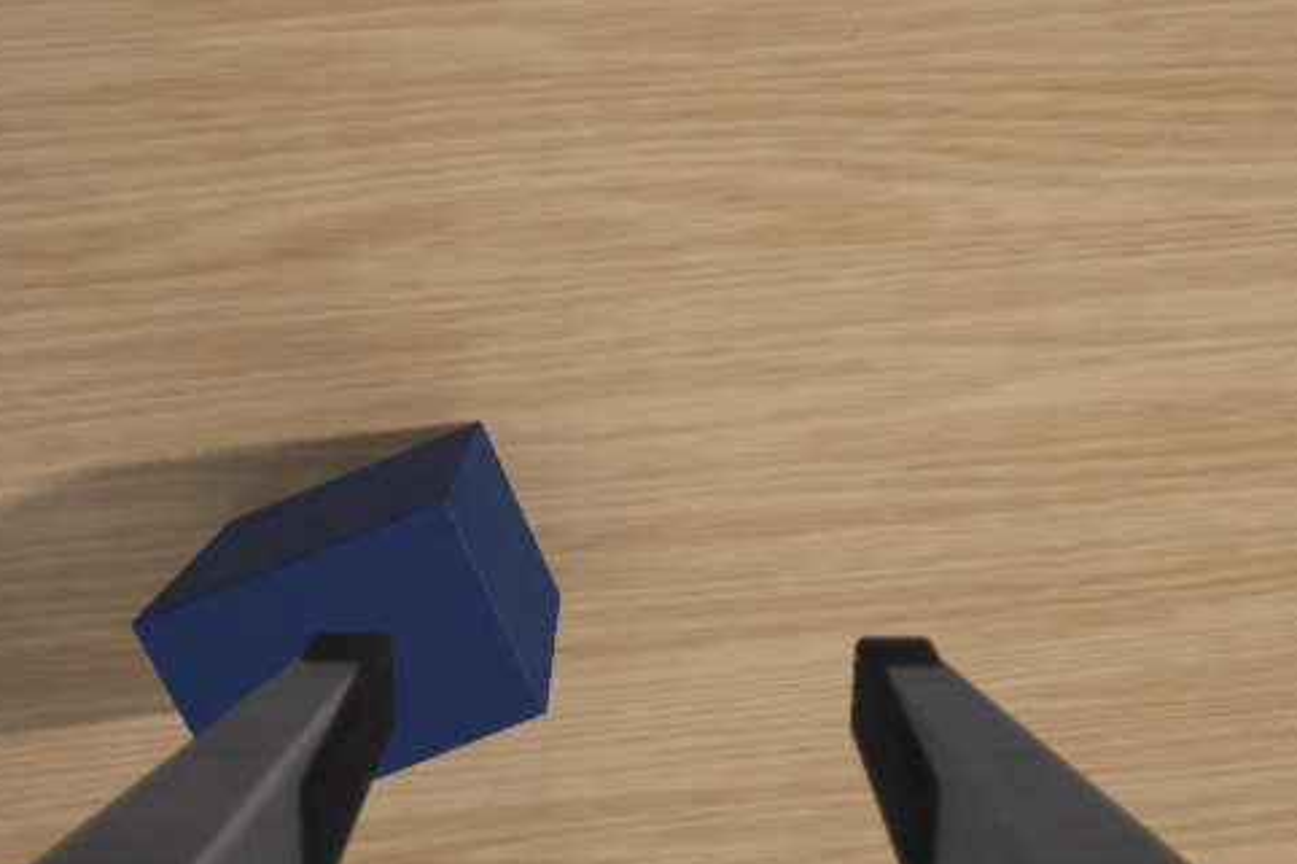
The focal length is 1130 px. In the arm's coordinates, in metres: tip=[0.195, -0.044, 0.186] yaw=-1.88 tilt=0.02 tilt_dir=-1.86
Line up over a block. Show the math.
Block: pixel (375, 566)
Where the gripper would land: (619, 366)
Error right in the picture ≈ -0.044 m
Error up in the picture ≈ -0.026 m
Picture right, in the arm's axes = (cos(yaw), sin(yaw)) = (cos(-1.88), sin(-1.88)) = (-0.304, -0.953)
Picture up, in the arm's axes = (-sin(yaw), cos(yaw)) = (0.953, -0.304)
Move = error right × picture right + error up × picture up = -0.044 × (-0.304, -0.953) + (-0.026) × (0.953, -0.304) = (-0.011, 0.050) m
New position = tip + move = (0.195, -0.044) + (-0.011, 0.050) = (0.184, 0.006) m
Length of the move = √((-0.011)² + 0.050²) = 0.051 m
Lined up to begin with (within 0.02 m)? 0.051 ≥ 0.02, so no
